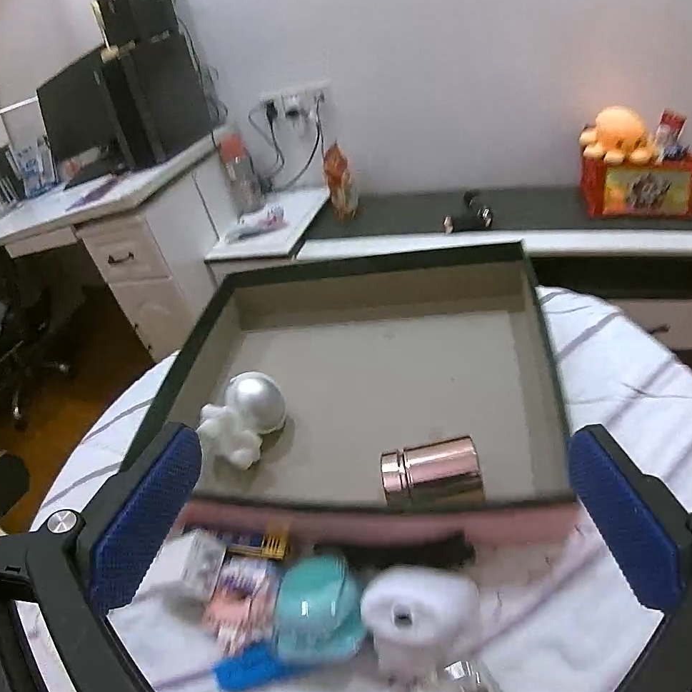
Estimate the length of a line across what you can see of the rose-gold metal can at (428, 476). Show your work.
Real span ≈ 5.3 cm
Edge pixels: (381, 486), (479, 466)
Span in the image = √((479 − 381)² + (486 − 466)²) = 100 px
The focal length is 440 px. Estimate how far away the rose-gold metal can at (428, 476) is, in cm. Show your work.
Distance = focal length × real span / span in the image = 440 × 5.3 / 100 = 23.3 cm
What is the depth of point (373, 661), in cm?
17.9
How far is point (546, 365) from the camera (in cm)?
26.7
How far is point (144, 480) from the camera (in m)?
0.078
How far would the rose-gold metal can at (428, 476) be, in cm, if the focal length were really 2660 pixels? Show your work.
Distance = focal length × real span / span in the image = 2660 × 5.3 / 100 = 141.0 cm
